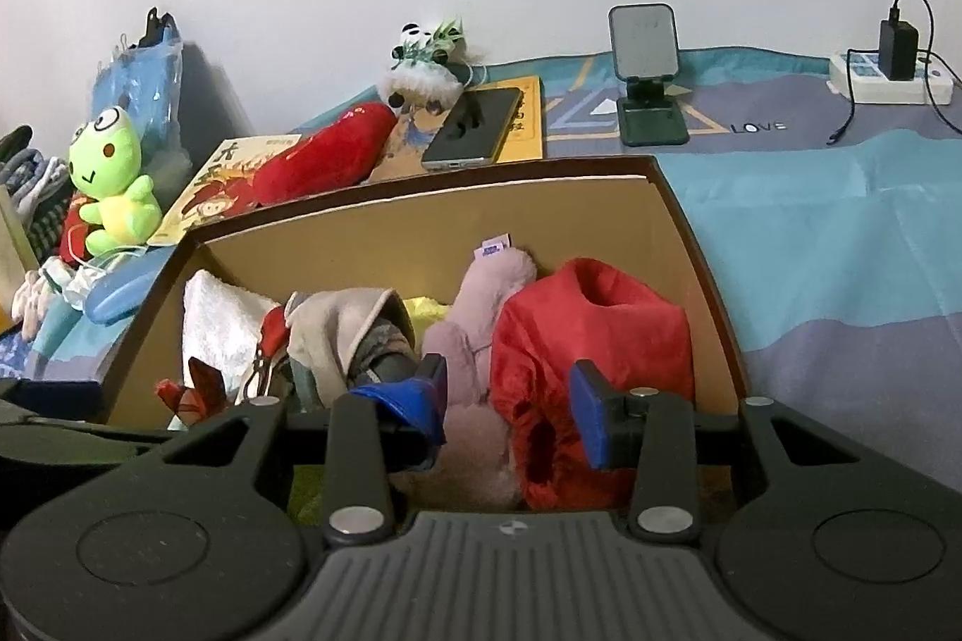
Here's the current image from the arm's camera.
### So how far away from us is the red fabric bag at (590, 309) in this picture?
21.3 cm.

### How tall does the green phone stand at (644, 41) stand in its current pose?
10.5 cm.

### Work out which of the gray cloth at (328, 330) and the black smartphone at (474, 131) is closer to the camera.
The gray cloth.

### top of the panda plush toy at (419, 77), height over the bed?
9.8 cm.

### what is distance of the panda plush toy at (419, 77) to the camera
56.6 cm.

